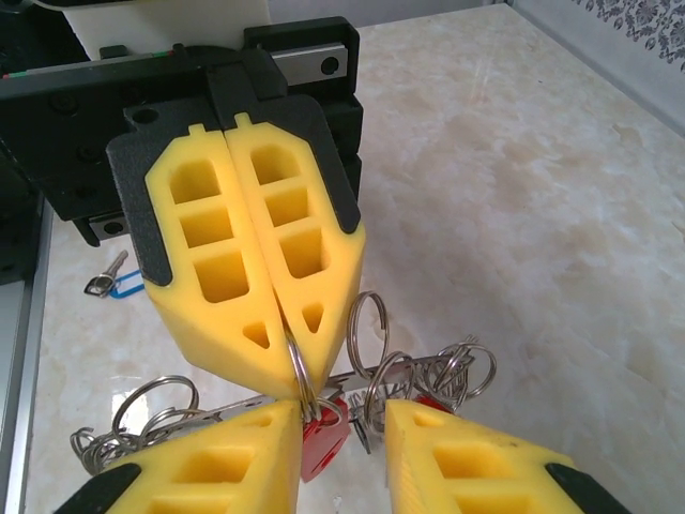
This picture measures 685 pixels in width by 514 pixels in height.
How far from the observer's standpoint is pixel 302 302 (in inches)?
3.61

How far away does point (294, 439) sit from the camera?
84 millimetres

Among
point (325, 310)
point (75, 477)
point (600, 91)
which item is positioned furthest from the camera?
point (600, 91)

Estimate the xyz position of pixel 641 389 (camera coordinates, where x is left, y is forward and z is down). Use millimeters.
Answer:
(-227, 316, 97)

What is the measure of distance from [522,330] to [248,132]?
12.29 inches

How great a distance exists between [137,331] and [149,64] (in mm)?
291

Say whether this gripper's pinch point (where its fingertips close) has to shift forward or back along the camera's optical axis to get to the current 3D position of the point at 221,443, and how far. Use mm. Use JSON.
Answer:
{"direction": "back", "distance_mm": 22}

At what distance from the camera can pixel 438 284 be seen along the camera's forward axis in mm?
375

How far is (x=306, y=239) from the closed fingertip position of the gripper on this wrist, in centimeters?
4.2

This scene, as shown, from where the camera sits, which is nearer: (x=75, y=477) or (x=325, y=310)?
(x=325, y=310)

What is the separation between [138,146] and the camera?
0.10 meters

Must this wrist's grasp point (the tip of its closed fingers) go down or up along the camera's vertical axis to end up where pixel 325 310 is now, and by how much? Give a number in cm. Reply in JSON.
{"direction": "up", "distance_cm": 2.5}

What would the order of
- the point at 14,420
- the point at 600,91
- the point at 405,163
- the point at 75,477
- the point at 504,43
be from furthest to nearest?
the point at 504,43 → the point at 600,91 → the point at 405,163 → the point at 14,420 → the point at 75,477

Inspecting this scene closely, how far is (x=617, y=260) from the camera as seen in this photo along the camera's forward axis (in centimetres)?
38.8

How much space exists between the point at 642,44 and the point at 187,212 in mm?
684

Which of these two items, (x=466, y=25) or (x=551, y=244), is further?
(x=466, y=25)

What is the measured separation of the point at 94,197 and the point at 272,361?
0.08 meters

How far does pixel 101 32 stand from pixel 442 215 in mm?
355

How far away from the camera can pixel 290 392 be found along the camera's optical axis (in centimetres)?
9.0

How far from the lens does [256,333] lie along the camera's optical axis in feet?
0.30

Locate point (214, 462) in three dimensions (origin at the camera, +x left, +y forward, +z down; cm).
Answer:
(2.2, 7.2, 3.5)

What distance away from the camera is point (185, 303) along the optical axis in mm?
87

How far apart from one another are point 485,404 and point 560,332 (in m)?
0.09

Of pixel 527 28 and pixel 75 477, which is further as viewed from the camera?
pixel 527 28

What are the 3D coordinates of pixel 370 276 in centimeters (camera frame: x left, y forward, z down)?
(-2.5, 38.0, 1.4)

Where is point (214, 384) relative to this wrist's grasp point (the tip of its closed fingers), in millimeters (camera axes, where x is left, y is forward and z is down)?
(99, 228, 59)

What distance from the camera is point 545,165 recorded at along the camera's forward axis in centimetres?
46.7
